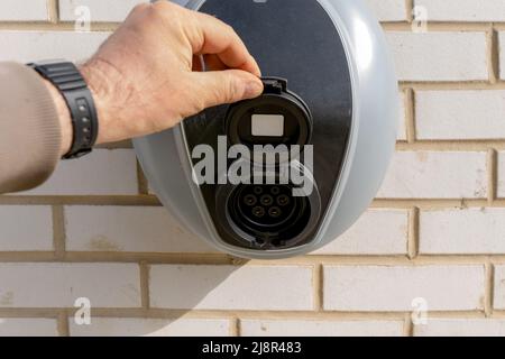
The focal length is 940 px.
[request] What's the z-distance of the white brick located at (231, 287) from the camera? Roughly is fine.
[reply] 112 cm.
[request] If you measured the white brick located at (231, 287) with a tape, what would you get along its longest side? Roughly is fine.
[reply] 19 cm.
